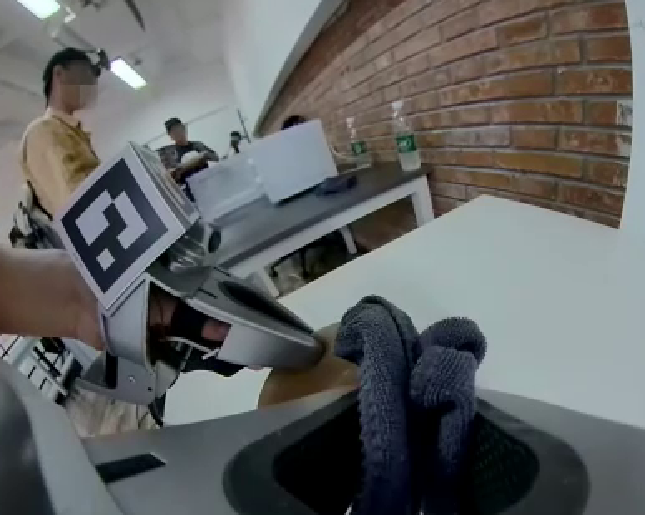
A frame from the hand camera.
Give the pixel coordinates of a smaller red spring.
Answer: No smaller red spring in view, so I can't say.
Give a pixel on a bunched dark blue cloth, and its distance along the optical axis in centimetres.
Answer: [404, 348], 9 centimetres
